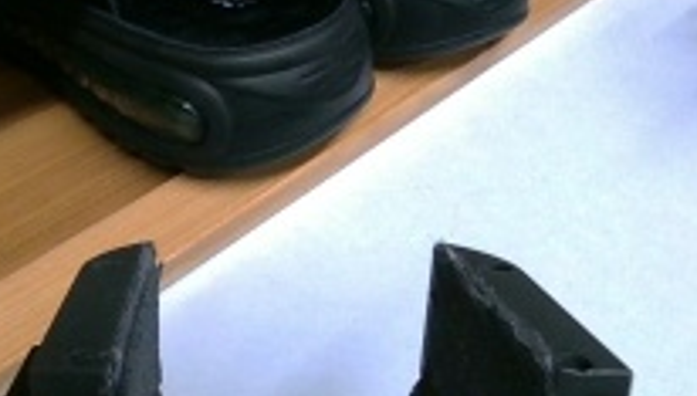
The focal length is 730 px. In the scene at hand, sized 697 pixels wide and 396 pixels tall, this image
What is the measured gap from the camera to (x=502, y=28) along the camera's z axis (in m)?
0.228

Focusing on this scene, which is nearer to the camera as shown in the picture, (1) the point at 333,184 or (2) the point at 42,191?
(2) the point at 42,191

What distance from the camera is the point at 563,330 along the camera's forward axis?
0.264 ft

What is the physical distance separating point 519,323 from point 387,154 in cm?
13.6

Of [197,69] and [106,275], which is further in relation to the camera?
[197,69]

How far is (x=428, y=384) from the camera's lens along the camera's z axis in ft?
0.323

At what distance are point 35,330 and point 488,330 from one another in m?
0.099

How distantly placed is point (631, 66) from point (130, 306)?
0.232 meters

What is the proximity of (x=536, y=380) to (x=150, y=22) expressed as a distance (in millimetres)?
133

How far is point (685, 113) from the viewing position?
0.840 ft

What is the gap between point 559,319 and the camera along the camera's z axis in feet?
0.271

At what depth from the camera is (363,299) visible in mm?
176

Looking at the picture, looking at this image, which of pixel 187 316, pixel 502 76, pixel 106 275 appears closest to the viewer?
pixel 106 275

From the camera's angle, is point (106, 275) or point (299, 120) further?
point (299, 120)

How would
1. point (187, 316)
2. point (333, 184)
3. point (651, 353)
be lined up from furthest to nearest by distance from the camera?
point (333, 184) → point (651, 353) → point (187, 316)

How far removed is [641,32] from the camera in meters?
0.289

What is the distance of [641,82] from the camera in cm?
26.5

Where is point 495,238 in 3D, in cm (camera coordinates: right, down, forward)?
(3.7, 1.1, 20.0)

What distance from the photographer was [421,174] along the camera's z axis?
0.696 ft

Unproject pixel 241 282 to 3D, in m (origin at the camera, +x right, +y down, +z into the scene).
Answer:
(-0.026, 0.020, 0.172)

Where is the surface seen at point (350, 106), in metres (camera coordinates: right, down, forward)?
(0.000, -0.023, 0.188)

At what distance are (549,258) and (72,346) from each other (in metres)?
0.150
